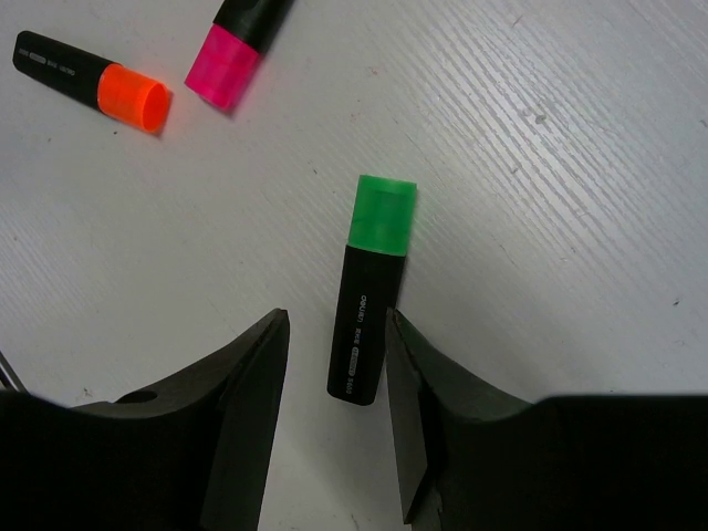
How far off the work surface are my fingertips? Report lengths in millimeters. I'd estimate 60 mm.
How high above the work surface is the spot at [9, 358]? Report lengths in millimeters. Its height is 0 mm.
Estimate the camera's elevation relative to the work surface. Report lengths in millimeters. The camera is at 198 mm.
